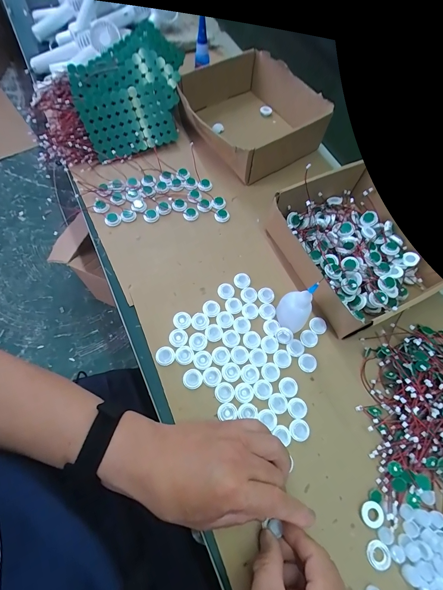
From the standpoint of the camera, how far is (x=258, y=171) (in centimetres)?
46.1

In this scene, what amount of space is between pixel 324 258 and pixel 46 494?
39.7 centimetres

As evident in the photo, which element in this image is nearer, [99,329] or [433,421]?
[433,421]

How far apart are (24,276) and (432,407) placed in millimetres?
1336

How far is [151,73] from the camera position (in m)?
0.459

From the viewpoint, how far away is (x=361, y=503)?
30.1cm

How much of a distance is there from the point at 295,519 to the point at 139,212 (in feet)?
1.376

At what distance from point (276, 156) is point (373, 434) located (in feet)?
1.356

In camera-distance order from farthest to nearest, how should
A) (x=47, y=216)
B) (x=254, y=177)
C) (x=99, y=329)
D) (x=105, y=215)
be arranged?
(x=47, y=216) > (x=99, y=329) > (x=254, y=177) > (x=105, y=215)

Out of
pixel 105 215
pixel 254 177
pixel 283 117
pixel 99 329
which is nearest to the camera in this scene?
pixel 105 215

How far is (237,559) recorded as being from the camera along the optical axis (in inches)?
10.88

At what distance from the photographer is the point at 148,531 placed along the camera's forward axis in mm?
327

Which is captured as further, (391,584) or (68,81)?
(68,81)

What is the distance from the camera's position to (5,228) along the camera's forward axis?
4.042 ft

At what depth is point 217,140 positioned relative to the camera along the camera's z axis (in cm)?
48.6

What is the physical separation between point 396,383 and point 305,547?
202 mm

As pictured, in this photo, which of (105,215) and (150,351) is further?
(105,215)

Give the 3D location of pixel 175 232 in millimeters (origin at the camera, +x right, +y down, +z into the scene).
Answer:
(-69, -93, 425)

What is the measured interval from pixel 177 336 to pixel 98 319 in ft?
2.832

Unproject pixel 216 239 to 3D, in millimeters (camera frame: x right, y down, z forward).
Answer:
(-7, -84, 428)

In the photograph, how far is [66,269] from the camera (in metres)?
1.194

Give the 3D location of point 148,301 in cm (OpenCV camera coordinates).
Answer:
(-9.8, 0.9, 37.8)

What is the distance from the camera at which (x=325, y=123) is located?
1.539 feet
